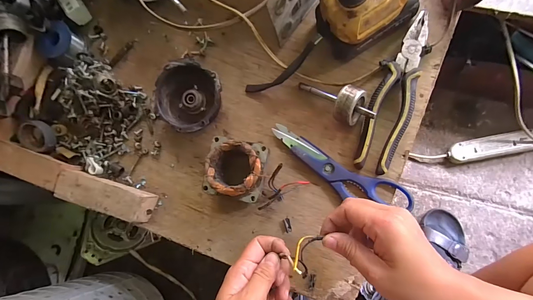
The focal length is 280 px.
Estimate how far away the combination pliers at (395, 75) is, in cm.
33.9
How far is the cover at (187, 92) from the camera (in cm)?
37.7
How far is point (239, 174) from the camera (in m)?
0.34
